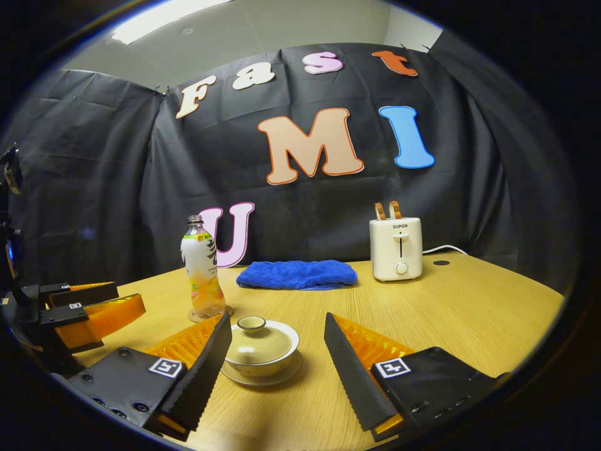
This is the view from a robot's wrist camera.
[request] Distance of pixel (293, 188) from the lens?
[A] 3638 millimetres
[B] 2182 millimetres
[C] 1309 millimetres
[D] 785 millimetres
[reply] D
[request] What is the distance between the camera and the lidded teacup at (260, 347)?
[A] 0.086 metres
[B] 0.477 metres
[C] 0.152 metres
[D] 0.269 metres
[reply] C
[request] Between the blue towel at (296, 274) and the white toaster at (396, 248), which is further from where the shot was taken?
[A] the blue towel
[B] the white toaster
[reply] A
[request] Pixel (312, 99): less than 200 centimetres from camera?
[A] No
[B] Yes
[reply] B
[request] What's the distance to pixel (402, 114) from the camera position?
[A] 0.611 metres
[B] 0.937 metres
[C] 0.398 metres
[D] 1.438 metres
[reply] A
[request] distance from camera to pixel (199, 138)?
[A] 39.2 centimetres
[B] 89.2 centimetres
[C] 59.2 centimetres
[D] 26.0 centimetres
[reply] B
